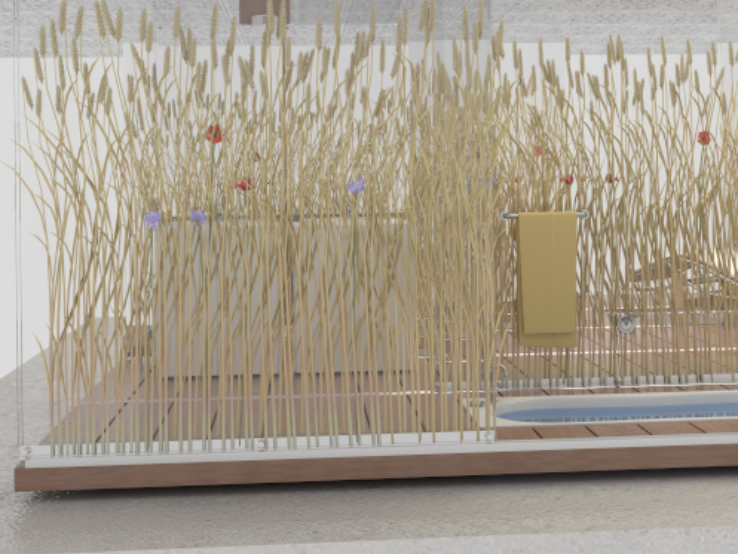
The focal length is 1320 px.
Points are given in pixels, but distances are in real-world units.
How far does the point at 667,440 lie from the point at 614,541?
815 mm

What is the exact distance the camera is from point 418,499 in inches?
196

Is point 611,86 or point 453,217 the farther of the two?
point 611,86

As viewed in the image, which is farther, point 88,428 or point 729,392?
point 729,392

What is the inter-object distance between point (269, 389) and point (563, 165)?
6.76 feet

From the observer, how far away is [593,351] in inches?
252

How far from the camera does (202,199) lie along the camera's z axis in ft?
16.4

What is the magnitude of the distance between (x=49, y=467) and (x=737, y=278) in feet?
11.0

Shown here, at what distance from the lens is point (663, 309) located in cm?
626

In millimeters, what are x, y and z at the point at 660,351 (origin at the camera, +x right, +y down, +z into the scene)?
(1421, 362, 6425)

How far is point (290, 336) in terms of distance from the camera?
5.07 meters

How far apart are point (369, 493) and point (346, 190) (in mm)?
1155

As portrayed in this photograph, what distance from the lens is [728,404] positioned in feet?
20.1

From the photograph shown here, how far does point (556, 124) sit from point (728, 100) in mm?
868

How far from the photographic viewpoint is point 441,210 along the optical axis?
506 cm

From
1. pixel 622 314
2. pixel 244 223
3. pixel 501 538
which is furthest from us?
pixel 622 314

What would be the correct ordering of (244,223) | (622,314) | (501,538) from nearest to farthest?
(501,538) < (244,223) < (622,314)

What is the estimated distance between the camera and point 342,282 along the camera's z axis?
5.06m

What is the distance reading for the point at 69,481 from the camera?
16.7 ft

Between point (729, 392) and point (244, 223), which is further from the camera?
point (729, 392)

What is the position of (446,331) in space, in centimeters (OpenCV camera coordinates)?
(30, 21, 510)

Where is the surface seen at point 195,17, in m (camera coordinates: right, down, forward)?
(-0.66, -0.98, 4.96)

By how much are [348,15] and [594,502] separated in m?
2.04
